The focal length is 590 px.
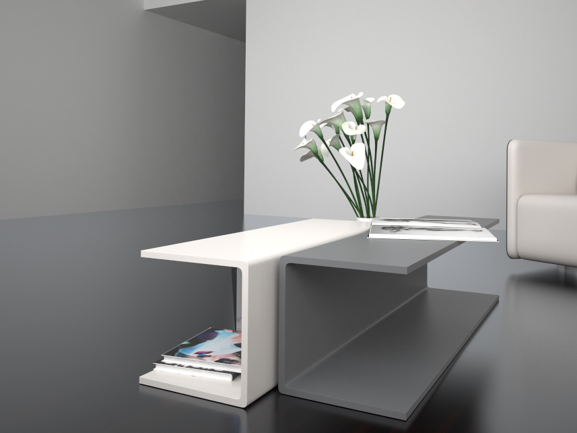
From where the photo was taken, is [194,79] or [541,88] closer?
[541,88]

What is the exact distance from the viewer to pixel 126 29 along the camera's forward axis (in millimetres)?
6351

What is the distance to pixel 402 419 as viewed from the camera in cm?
127

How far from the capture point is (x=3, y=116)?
5.17 meters

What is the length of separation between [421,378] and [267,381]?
1.21 feet

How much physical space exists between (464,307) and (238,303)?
0.88m

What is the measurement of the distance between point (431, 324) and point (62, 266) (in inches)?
75.0

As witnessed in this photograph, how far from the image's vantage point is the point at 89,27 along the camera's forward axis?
5.91 metres

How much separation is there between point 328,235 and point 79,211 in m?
4.80

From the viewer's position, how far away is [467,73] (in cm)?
487

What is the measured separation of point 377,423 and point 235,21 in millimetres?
6519

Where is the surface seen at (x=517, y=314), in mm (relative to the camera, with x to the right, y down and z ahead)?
(808, 341, 2148)

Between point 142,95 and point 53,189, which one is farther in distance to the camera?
point 142,95

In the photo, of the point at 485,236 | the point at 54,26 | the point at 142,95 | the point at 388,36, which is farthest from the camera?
the point at 142,95

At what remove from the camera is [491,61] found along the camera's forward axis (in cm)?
477

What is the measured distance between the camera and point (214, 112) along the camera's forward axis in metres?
7.83

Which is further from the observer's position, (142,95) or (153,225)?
(142,95)

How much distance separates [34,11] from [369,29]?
3.12m

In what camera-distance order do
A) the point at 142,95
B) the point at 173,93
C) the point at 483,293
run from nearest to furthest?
the point at 483,293 → the point at 142,95 → the point at 173,93

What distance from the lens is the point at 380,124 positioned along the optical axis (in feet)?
7.63

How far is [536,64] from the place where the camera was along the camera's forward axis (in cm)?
460

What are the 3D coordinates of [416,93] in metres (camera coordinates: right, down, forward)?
(1.12, -1.07, 5.09)

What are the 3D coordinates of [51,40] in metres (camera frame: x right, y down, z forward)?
(-2.28, -1.68, 5.53)
